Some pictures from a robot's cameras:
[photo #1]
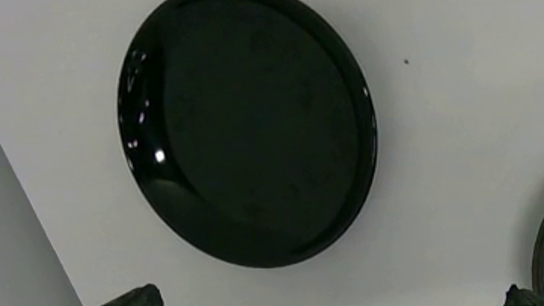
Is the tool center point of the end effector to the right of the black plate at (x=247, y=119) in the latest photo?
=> Yes.
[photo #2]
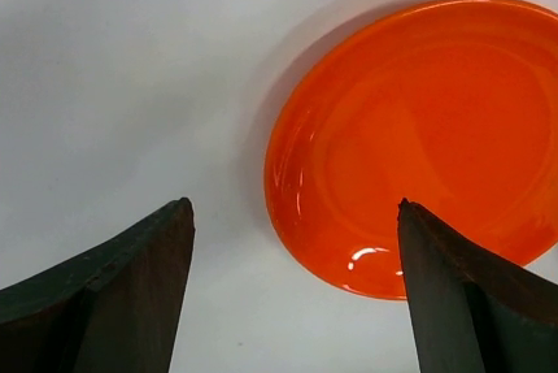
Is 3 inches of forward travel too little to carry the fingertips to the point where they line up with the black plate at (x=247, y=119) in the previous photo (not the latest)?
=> Yes.
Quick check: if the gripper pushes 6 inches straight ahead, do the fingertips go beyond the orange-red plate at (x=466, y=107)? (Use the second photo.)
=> Yes.
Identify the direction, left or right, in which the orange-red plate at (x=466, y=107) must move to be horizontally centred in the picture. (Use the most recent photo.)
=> Left.
